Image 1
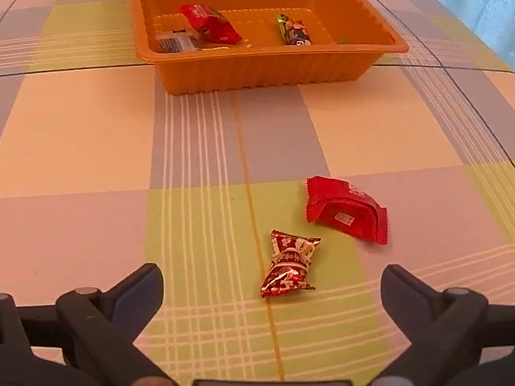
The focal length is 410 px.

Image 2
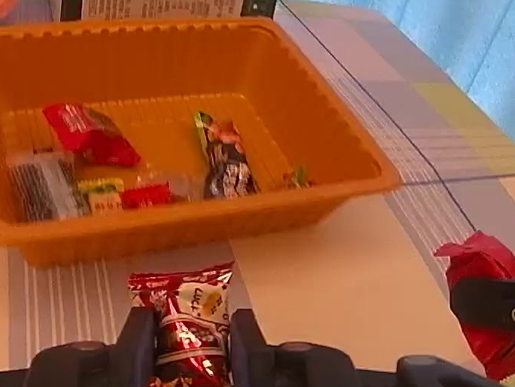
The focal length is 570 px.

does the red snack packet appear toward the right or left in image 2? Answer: left
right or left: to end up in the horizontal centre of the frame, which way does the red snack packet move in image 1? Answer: left
